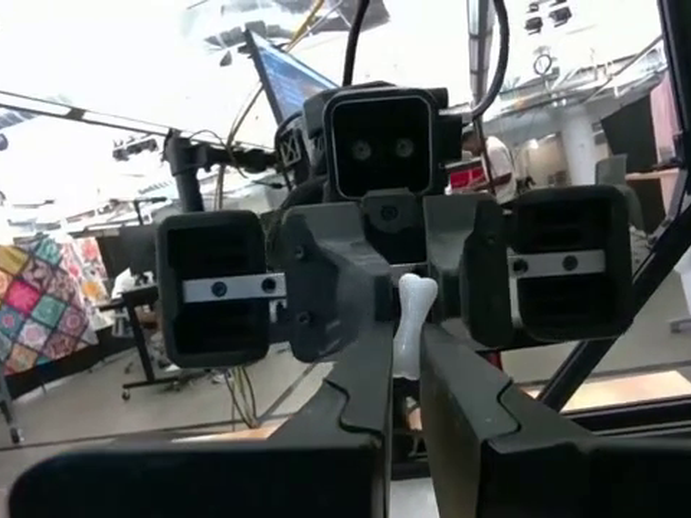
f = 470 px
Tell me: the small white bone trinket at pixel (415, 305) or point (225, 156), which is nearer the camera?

The small white bone trinket at pixel (415, 305)

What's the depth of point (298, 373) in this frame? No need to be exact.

Roughly 3.7 m

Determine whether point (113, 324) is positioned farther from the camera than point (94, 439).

Yes

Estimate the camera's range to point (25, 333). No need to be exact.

Roughly 5.1 m

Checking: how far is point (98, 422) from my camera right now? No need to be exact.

Roughly 3.7 m

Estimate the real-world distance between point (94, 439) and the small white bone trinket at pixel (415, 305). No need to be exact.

Roughly 3.9 m

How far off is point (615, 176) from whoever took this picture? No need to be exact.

Roughly 3.9 m

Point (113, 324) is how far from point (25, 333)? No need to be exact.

Roughly 0.9 m

